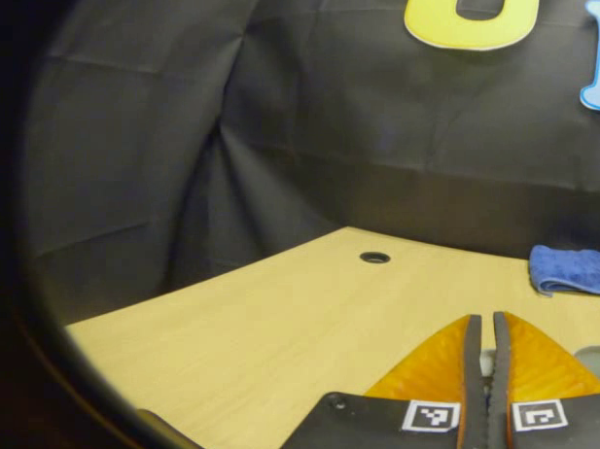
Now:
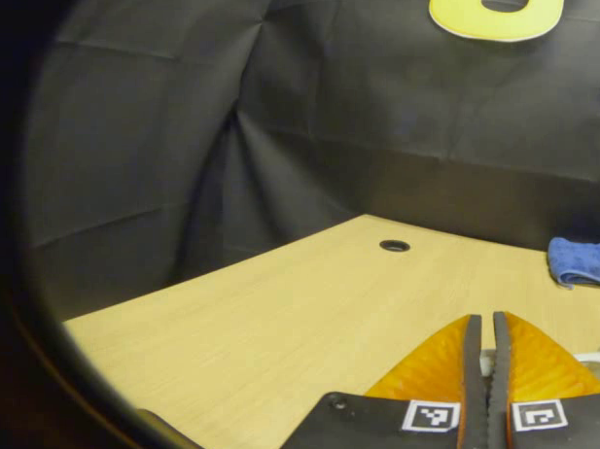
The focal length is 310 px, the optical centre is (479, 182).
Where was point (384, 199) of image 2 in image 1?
[365, 211]
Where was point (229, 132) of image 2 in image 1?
[212, 146]
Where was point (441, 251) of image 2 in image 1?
[422, 261]
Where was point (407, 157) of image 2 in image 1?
[386, 169]
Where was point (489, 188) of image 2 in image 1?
[468, 197]
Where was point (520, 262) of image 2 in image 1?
[501, 271]
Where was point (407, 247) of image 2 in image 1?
[388, 258]
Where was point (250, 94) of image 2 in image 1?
[232, 109]
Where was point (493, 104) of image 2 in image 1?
[469, 113]
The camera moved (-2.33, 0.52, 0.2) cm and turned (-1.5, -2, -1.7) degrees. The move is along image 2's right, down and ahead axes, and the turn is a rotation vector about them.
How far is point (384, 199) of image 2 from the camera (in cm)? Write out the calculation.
Match in image 1: (365, 211)
Lens distortion: small
With the camera's turn undone = (365, 211) rotated by (1.5, 2, 1.7) degrees = (377, 199)
Disparity in x = 377 - 384 = -7 px, too small to triangulate
Depth by eye ~ 72.2 cm
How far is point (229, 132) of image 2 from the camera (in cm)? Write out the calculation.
Match in image 1: (212, 146)
Lens distortion: too large to triangulate
Depth by eye ~ 63.8 cm
